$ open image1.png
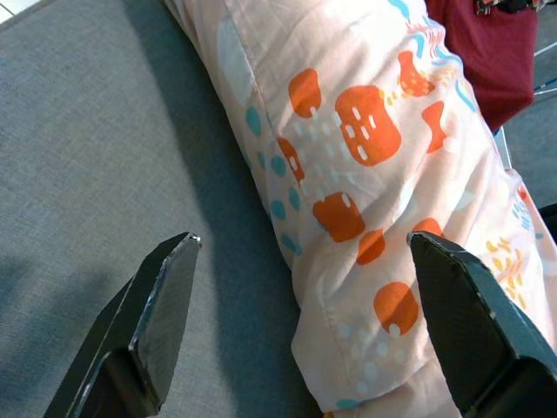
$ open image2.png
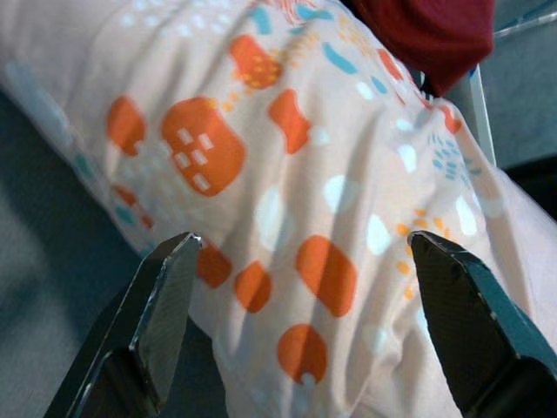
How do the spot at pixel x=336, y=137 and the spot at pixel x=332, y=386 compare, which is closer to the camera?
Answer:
That would be the spot at pixel x=332, y=386.
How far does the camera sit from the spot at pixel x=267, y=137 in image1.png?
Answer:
221 mm from the camera.
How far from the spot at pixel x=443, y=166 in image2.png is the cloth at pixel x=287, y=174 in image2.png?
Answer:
Roughly 108 mm in a straight line.
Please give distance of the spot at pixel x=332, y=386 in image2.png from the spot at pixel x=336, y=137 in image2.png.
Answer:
roughly 109 mm
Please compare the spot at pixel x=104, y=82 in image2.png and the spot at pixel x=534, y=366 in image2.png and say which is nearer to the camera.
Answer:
The spot at pixel x=534, y=366 in image2.png.
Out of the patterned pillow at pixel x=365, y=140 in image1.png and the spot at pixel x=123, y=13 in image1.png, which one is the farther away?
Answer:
My answer is the spot at pixel x=123, y=13 in image1.png.
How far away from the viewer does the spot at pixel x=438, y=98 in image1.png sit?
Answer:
That's 211 mm.
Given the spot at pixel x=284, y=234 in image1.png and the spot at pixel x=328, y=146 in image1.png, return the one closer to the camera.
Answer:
The spot at pixel x=328, y=146 in image1.png is in front.
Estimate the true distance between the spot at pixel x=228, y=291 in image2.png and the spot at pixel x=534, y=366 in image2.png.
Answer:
Estimated: 115 mm.
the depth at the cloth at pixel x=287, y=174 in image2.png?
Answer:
That's 159 mm.
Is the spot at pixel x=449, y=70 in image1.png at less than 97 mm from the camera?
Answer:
no
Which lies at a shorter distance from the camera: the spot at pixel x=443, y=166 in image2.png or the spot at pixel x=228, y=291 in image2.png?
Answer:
The closer one is the spot at pixel x=228, y=291 in image2.png.
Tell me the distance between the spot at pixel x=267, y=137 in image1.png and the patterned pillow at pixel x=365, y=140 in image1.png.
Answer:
roughly 61 mm
